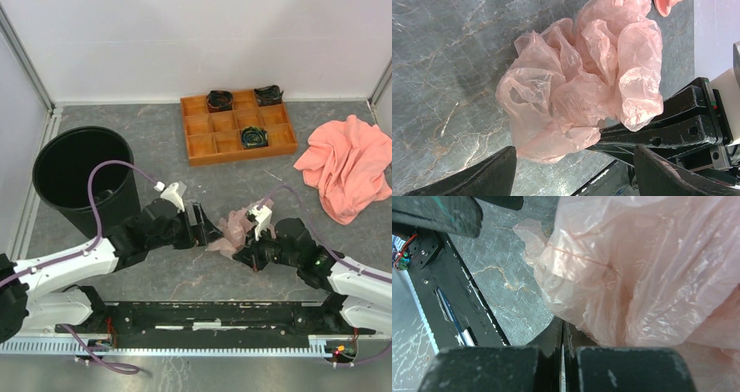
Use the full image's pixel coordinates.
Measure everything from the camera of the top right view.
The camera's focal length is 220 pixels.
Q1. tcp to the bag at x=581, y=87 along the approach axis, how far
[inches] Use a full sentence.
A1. The fingertips would draw level with the bag at x=581, y=87 after a forward move of 2 inches.

